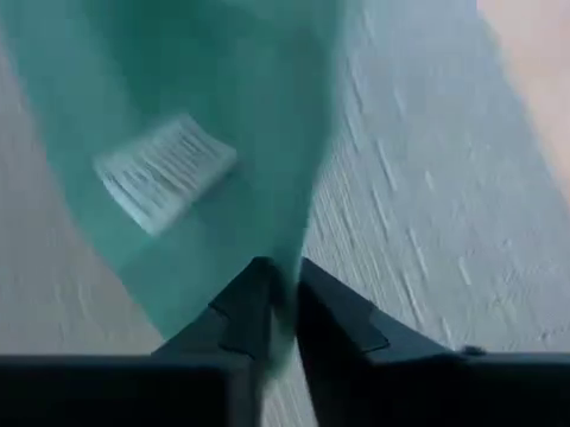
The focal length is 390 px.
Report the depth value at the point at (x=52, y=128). 24.0cm
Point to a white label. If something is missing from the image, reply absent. (x=164, y=170)
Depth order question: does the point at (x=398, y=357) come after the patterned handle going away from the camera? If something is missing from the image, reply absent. absent
